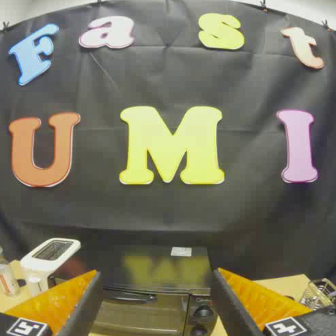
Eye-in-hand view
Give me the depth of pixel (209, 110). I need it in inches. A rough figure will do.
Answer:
Around 30 inches.
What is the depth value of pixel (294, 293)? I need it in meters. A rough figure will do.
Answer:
Roughly 0.46 meters.
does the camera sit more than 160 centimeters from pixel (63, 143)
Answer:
no
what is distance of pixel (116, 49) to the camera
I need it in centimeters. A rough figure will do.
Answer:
Depth: 79 centimeters.
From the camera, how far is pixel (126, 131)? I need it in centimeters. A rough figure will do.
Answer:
Somewhere near 77 centimeters.
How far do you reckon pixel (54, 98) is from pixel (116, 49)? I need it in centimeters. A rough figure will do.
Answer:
Somewhere around 35 centimeters.
